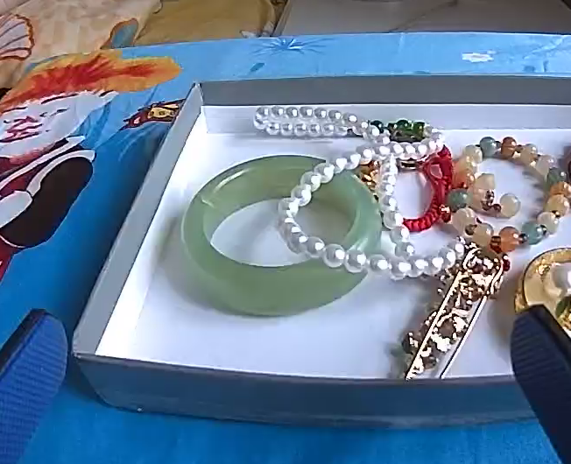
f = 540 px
The shallow grey box at (274, 389) is at a depth of 5.7 inches.
Measured from the camera, the surface at (224, 424) is 6.5 inches away.
From where the picture was taken, the white nightstand at (432, 8) is about 32.1 inches away.
Relative to the camera, the gold ornate pendant at (454, 319) sits at a depth of 7.1 inches.
Weighing the surface at (182, 298) against the surface at (511, 116) for camera distance, the nearer is the surface at (182, 298).
The surface at (238, 23) lies at roughly 33.1 inches from the camera.
